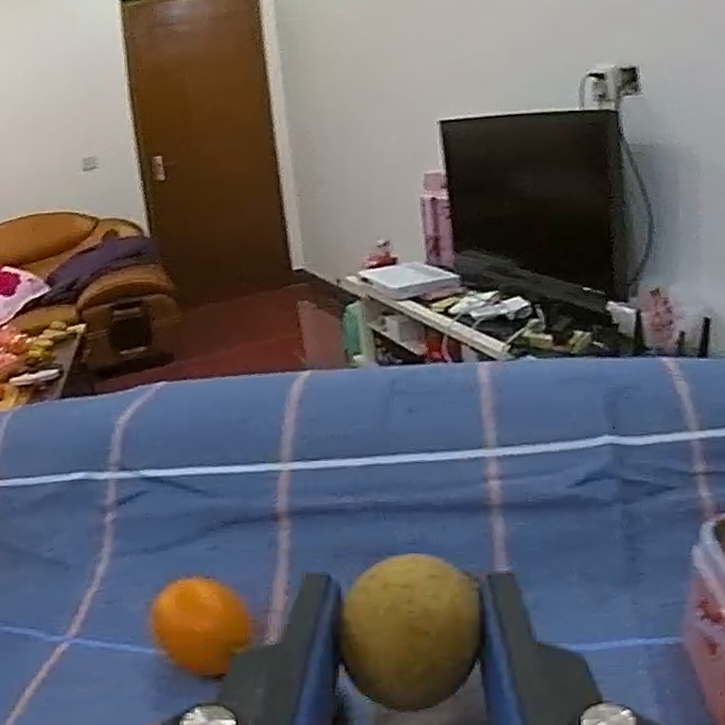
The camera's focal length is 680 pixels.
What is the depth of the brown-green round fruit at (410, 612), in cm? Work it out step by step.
Actual span ≈ 2.6 cm
Edge pixels: (410, 554), (410, 711)
Span in the image = 711 − 554 = 157 px
Distance = focal length × actual span ÷ span in the image = 680 × 2.6 ÷ 157 = 11.3 cm
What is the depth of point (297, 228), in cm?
429.9
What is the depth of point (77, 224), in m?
3.402
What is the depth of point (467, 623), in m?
0.107
